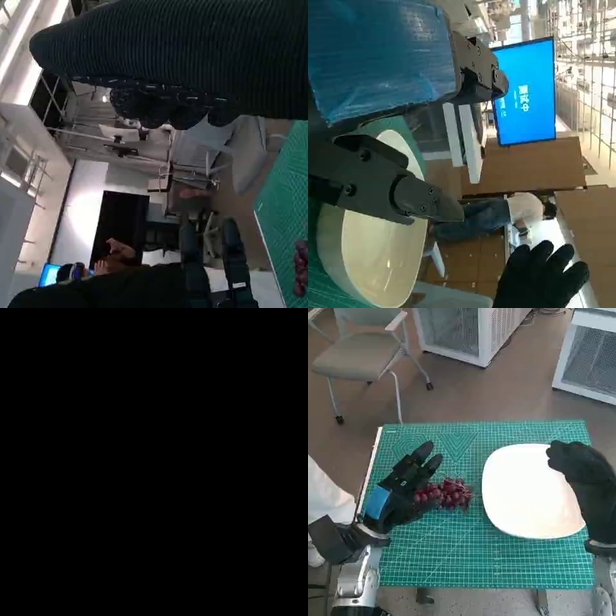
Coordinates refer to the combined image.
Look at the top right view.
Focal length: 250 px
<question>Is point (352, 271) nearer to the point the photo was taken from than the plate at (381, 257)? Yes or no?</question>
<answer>yes</answer>
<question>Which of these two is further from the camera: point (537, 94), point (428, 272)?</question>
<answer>point (428, 272)</answer>
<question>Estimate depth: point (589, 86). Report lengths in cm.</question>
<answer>438 cm</answer>
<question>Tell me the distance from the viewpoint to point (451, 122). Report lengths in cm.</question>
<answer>144 cm</answer>
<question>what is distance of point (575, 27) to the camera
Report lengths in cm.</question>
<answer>440 cm</answer>
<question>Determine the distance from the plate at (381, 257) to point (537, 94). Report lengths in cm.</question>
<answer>117 cm</answer>
